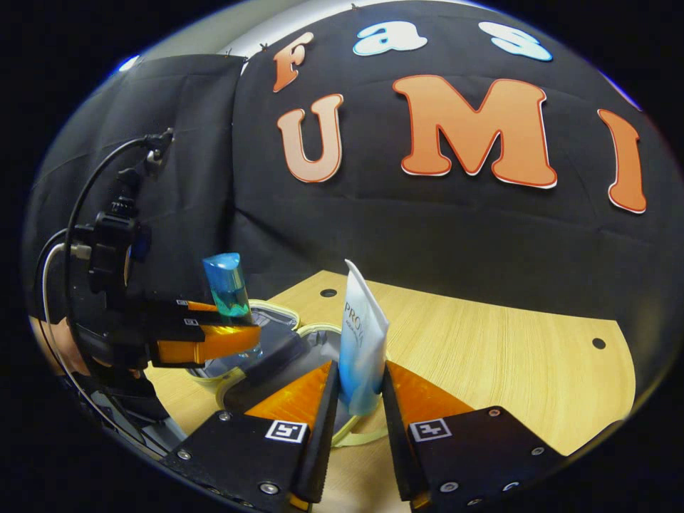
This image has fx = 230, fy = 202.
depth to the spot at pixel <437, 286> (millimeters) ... 592
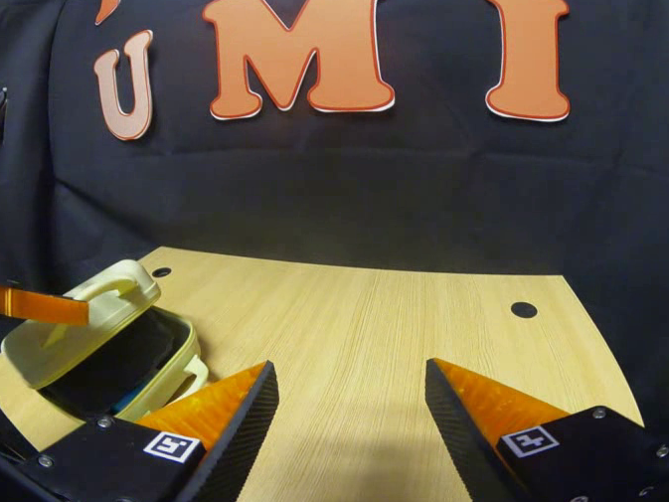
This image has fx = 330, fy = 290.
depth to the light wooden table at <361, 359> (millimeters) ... 465
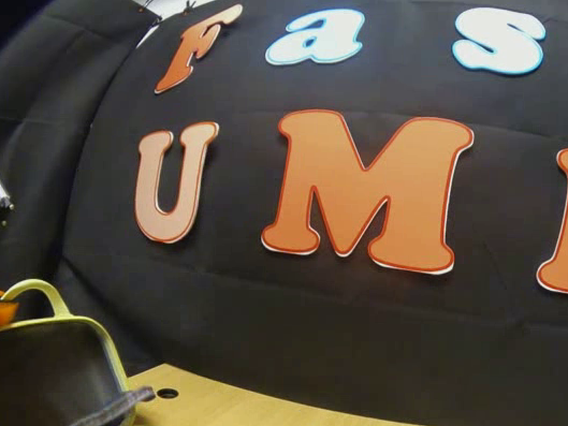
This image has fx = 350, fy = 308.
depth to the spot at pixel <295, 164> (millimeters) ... 638
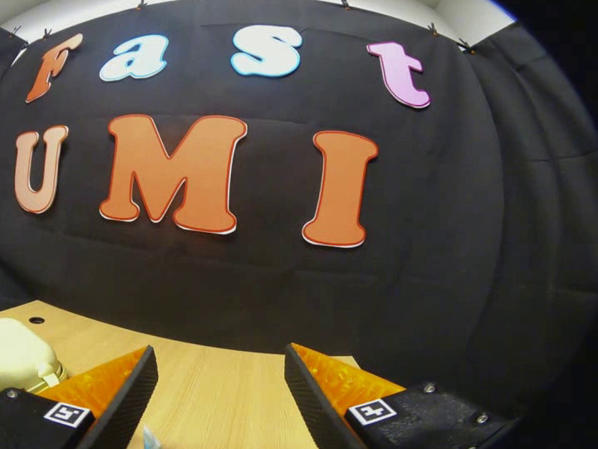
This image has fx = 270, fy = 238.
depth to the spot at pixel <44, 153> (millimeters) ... 482
